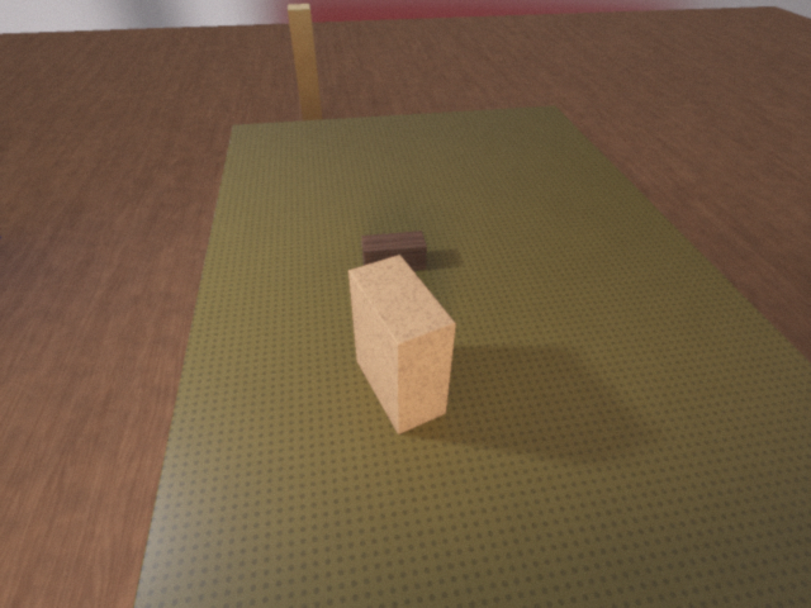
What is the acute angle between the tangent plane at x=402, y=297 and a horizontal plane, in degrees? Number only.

0

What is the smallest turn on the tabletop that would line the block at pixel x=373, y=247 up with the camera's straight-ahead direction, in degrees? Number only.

81

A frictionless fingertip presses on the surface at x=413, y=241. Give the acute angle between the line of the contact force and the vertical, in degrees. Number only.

2

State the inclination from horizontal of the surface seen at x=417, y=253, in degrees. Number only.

89

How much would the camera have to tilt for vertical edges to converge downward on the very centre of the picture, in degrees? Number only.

46

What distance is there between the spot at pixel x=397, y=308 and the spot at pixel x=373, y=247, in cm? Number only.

27

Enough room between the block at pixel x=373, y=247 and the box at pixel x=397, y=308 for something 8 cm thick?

Yes

